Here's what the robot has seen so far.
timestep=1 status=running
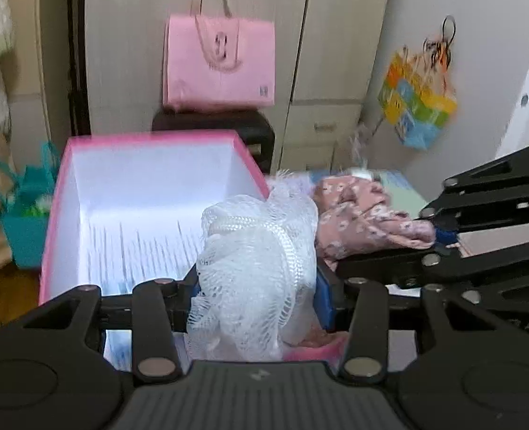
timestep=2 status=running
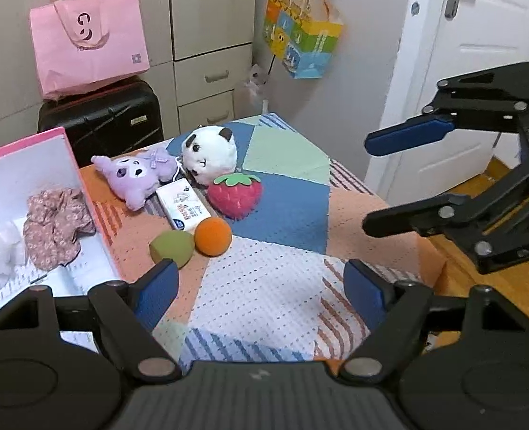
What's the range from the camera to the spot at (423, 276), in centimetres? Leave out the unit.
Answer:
37.2
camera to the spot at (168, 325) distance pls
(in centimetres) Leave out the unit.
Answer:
31.3
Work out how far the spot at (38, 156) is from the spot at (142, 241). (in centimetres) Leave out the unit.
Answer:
16.1
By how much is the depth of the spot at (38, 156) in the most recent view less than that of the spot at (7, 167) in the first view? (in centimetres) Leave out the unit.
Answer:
50.0
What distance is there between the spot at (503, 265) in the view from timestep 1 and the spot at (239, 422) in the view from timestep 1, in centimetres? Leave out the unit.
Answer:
12.4
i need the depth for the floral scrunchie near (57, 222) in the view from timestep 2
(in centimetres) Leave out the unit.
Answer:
34.1
